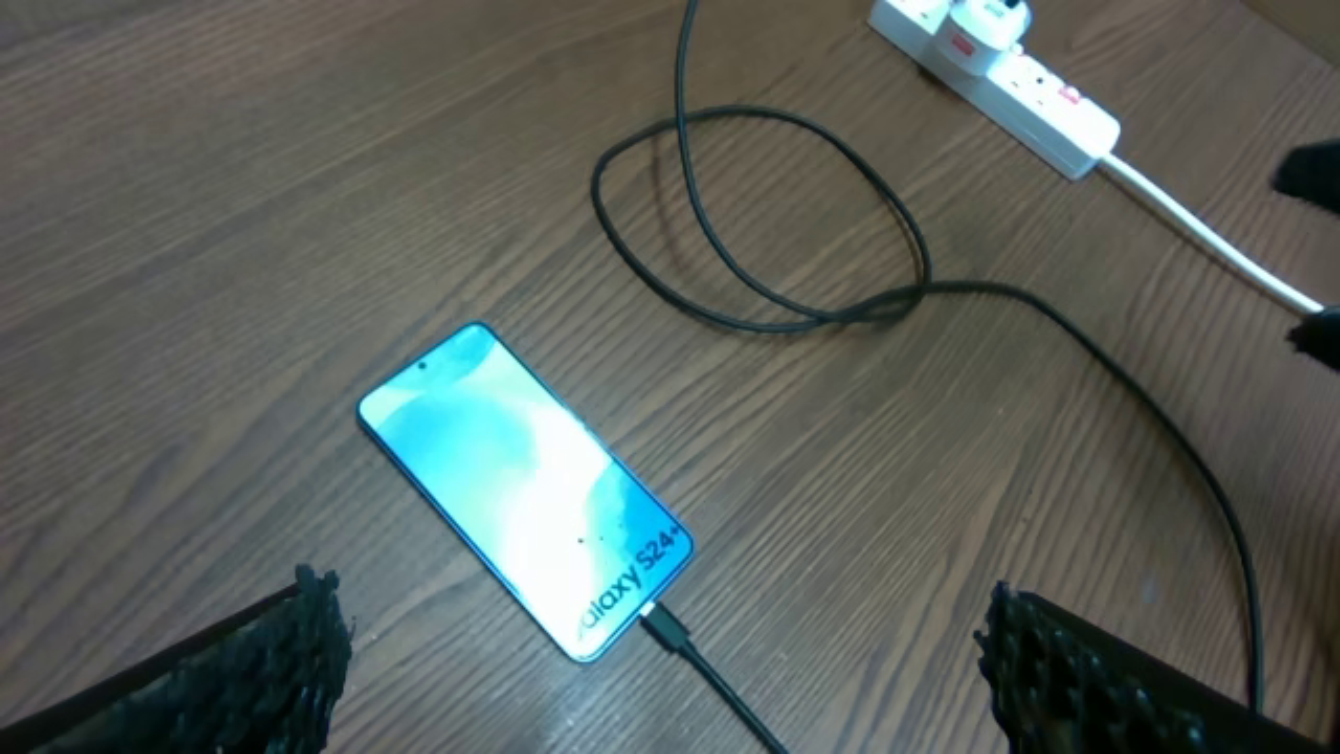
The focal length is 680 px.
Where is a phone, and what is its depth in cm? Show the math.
Location: (574, 535)
Edges: (409, 366), (640, 605)
Span in the image = √((640 - 409)² + (605 - 366)²) = 332 px
Physical span ≈ 15.5 cm
Depth = focal length · physical span / span in the image = 680 · 15.5 / 332 = 31.7 cm
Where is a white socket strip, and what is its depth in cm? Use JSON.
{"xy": [1039, 107], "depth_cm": 49.2}
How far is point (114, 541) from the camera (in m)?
0.275
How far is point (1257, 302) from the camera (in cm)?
48.2
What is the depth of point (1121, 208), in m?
0.497
